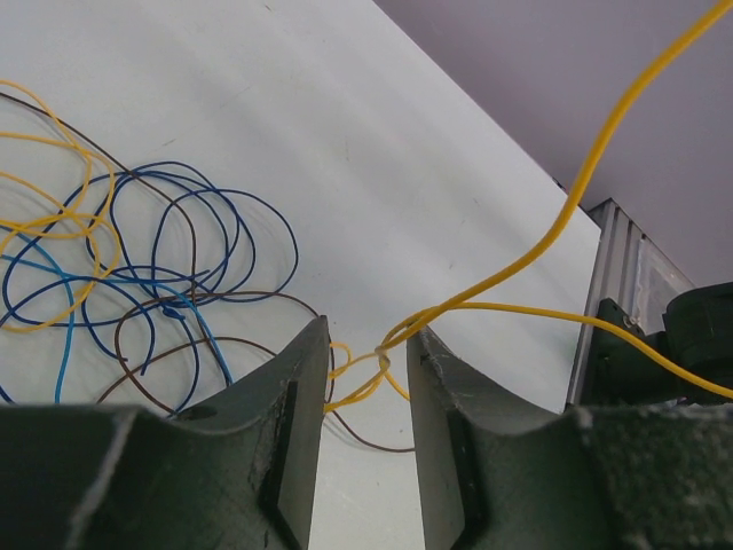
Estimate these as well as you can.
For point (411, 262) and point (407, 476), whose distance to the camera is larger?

Point (411, 262), by depth.

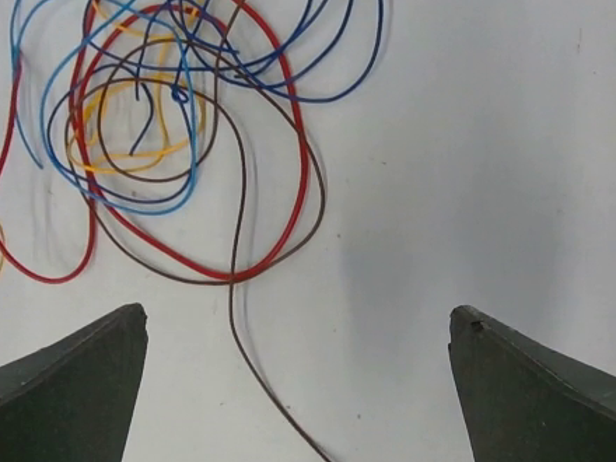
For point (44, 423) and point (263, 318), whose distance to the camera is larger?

Point (263, 318), by depth.

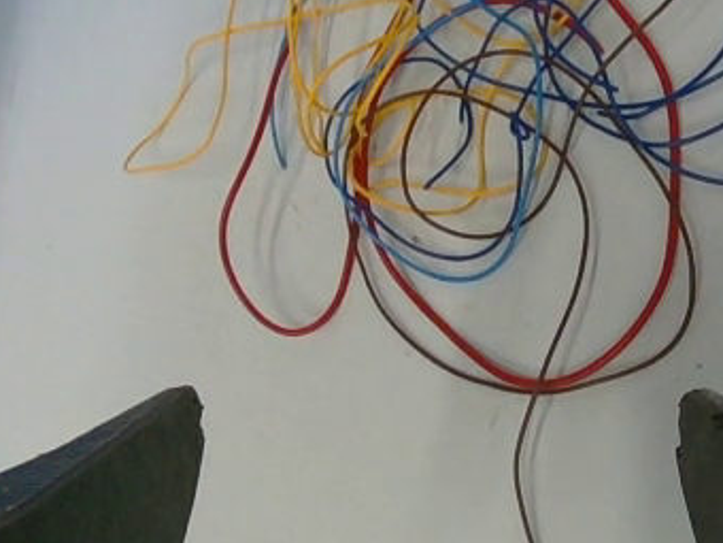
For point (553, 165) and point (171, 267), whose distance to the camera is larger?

Point (171, 267), by depth.

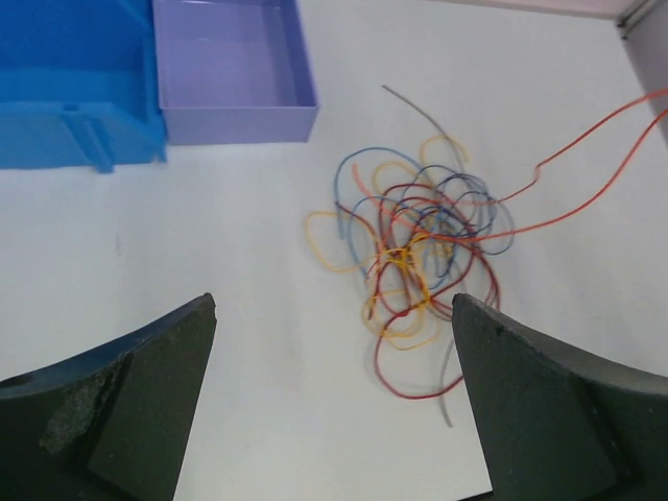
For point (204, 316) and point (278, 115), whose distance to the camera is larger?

Point (278, 115), by depth.

